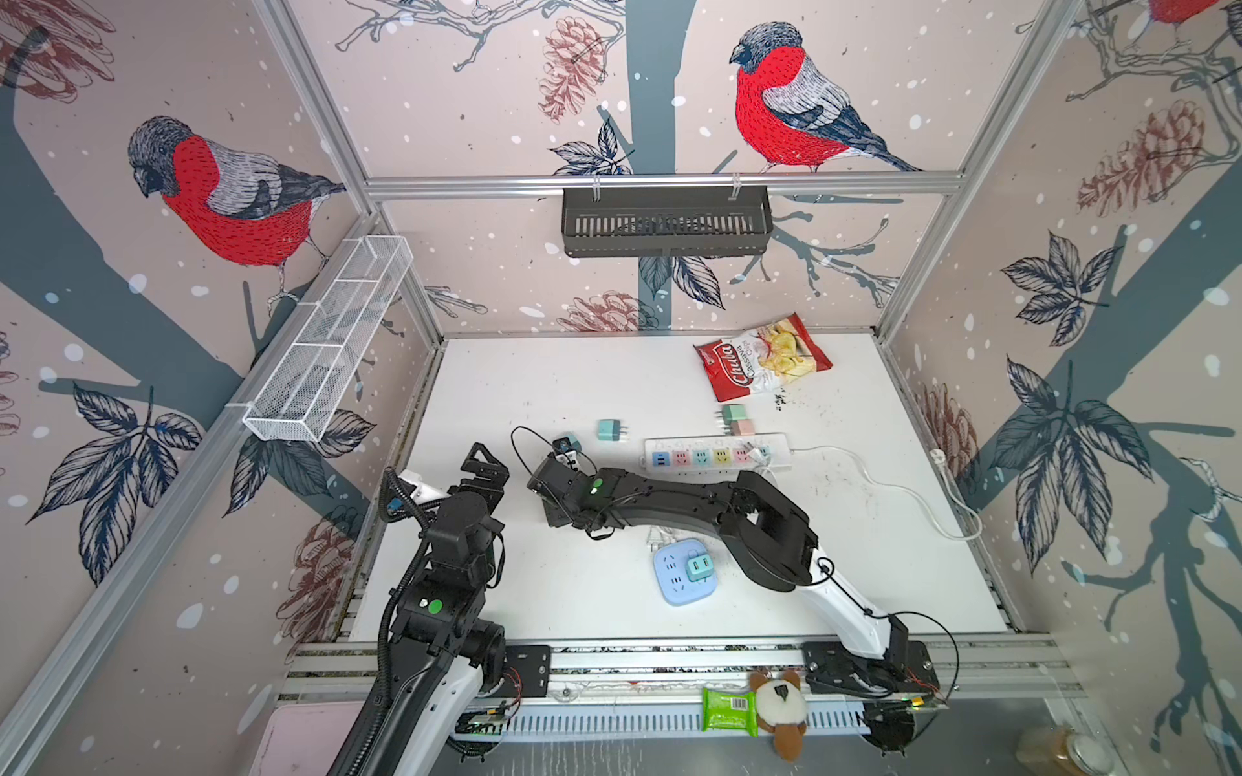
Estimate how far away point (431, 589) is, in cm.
55.7
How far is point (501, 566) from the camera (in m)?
0.651
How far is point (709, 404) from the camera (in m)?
1.099
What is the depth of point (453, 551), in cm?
54.6
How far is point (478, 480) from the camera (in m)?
0.682
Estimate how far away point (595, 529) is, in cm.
66.7
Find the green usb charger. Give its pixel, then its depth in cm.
(730, 412), 104.7 cm
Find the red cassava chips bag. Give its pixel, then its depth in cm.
(757, 361), 111.5 cm
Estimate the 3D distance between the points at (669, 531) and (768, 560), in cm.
13.8
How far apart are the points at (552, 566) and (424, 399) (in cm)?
53.5
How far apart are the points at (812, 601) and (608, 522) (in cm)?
28.6
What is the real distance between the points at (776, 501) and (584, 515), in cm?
26.9
